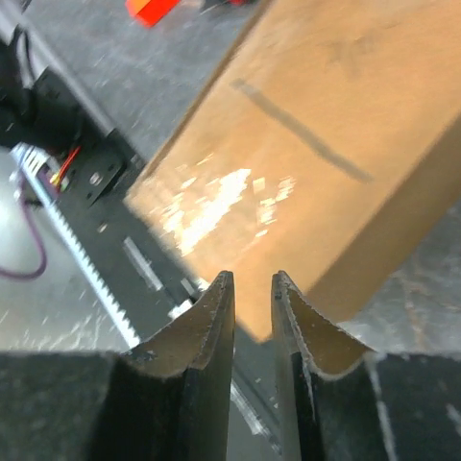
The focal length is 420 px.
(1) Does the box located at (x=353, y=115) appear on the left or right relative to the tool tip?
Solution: right
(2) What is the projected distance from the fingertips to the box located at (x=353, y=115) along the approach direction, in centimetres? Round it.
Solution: 7
